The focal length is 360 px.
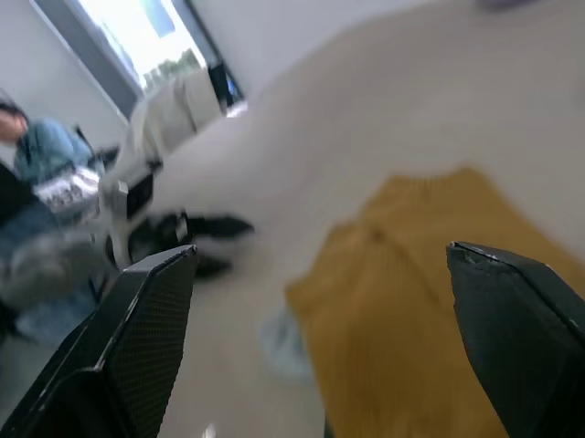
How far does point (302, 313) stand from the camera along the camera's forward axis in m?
0.220

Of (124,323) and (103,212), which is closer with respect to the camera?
(124,323)

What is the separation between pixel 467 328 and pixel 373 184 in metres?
0.244

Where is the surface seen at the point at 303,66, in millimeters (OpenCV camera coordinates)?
(36, -357, 838)

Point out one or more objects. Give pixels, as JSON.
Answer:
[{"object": "person", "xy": [44, 153]}]

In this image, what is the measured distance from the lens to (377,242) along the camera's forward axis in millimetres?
241

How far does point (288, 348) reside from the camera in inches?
8.94

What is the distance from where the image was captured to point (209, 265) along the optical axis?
1.126 ft

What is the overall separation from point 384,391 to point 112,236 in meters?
0.271

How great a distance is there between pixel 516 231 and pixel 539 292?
0.159 metres

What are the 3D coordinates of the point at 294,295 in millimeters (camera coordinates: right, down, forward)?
(5, 50, 239)

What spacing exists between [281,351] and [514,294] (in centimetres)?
17.8

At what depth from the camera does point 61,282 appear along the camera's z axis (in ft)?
1.168

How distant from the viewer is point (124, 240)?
324mm

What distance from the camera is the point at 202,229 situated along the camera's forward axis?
0.329 m

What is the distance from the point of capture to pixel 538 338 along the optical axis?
0.207 ft

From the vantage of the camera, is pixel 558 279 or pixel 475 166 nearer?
pixel 558 279

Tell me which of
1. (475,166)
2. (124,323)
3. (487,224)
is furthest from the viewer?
(475,166)
